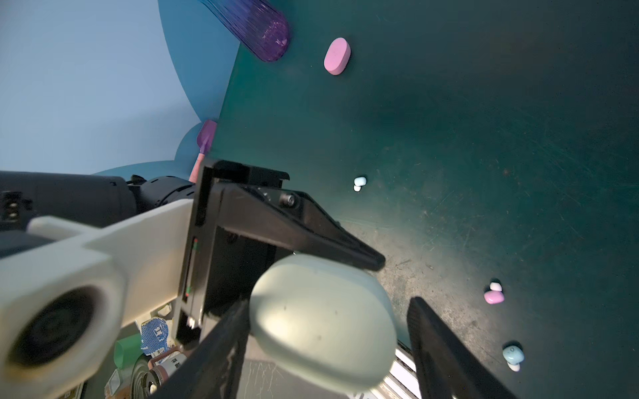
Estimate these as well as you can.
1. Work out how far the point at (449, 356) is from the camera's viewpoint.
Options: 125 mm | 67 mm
67 mm
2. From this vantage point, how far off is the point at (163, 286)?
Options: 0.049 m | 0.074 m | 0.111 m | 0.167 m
0.111 m
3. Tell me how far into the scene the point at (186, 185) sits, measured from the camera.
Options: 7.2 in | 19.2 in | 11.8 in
7.2 in
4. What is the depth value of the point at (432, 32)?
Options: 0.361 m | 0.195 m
0.361 m
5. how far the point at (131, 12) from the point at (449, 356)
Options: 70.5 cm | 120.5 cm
70.5 cm
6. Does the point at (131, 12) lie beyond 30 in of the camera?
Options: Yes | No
No
